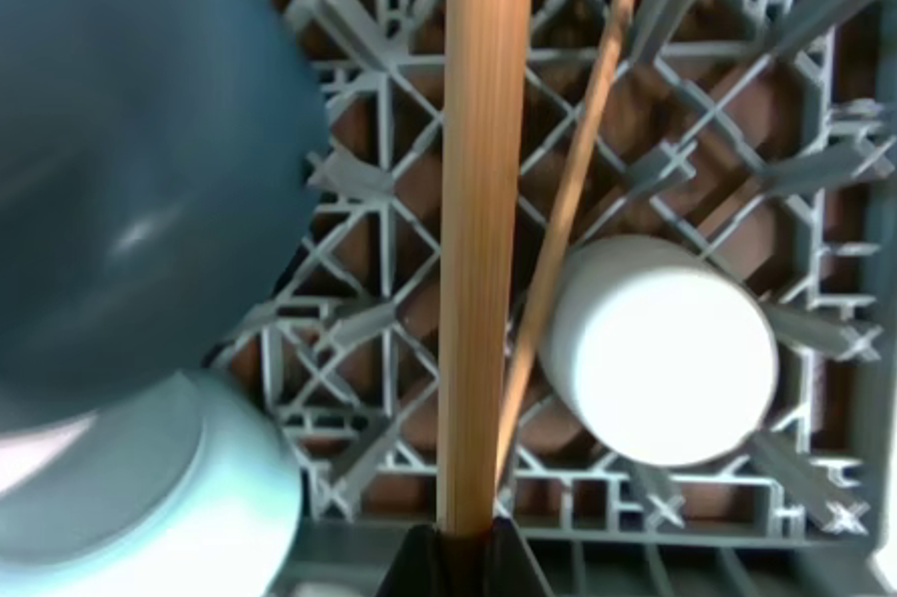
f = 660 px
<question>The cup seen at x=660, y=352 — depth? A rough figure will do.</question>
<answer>18 centimetres</answer>
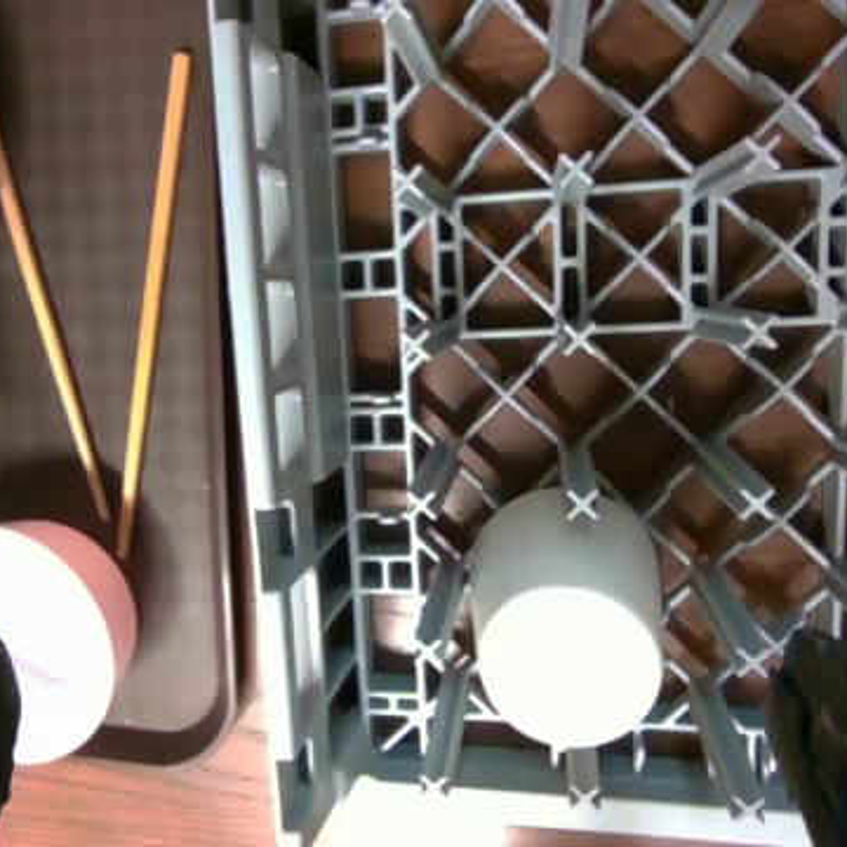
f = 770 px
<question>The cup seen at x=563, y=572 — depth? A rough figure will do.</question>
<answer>25 centimetres</answer>
